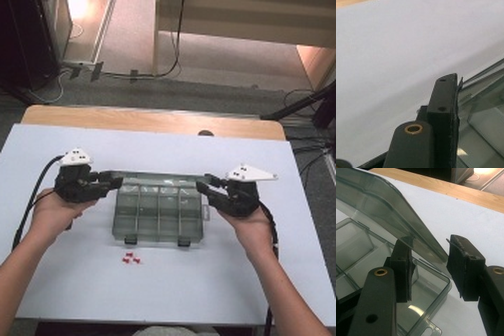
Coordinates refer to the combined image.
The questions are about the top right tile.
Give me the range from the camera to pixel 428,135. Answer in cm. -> 6.9 cm
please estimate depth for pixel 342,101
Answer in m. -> 0.214 m
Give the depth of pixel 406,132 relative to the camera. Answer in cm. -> 7.2 cm
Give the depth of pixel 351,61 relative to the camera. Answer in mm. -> 246 mm
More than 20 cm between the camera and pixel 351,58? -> Yes
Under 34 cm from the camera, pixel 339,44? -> Yes
